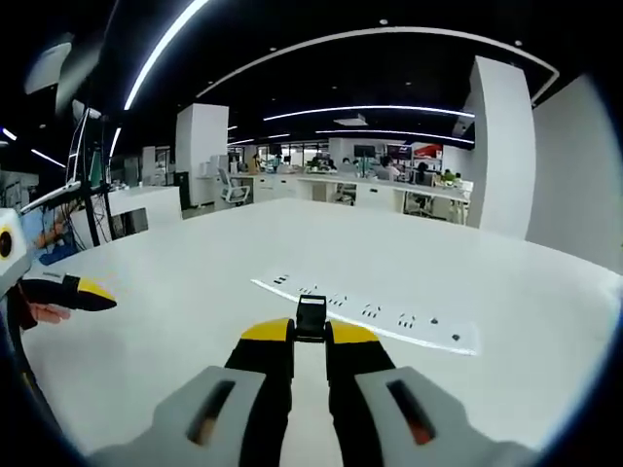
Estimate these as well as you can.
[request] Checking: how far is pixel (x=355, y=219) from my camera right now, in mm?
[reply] about 619 mm
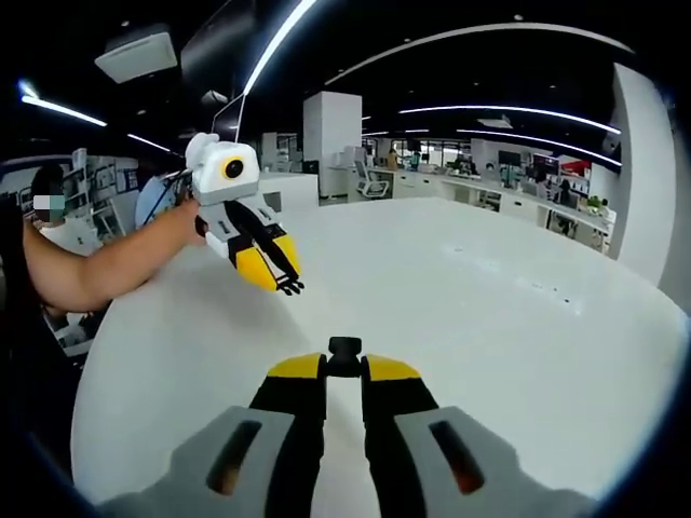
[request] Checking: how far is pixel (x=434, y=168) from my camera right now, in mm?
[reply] about 3547 mm
